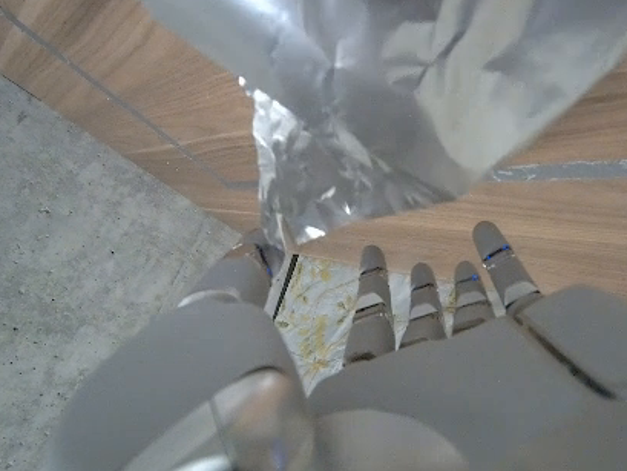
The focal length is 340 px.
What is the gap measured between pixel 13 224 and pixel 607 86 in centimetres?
75.5

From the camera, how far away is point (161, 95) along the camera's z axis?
0.403 metres

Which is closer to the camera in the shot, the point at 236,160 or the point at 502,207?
the point at 502,207

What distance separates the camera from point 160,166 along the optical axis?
0.639 meters

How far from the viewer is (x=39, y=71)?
1.644ft

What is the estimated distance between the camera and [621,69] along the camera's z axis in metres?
0.152

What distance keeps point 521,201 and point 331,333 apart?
0.447 meters

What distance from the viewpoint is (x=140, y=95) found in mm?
428

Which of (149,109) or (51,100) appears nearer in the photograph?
(149,109)

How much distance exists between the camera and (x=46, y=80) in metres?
0.514

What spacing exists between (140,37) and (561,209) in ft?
1.243

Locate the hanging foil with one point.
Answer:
[387, 95]

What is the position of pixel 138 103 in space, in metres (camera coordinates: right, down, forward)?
(-0.201, -0.142, 0.449)

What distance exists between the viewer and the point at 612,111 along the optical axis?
6.70 inches

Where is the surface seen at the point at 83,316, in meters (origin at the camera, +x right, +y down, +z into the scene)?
(-0.396, 0.134, 0.662)

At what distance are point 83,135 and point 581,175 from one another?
73.5 centimetres

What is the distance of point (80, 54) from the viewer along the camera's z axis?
1.332 feet
